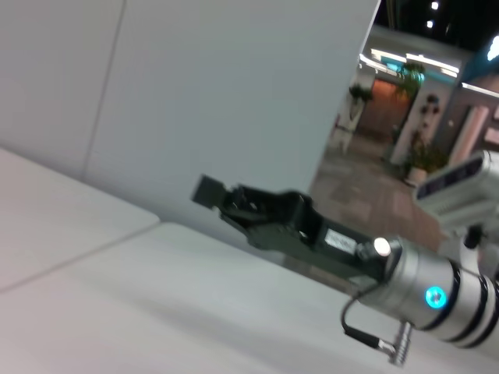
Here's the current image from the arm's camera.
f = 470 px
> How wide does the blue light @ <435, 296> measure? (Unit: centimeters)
Around 1.5 centimeters
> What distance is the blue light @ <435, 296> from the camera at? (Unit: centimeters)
Around 36.1 centimeters
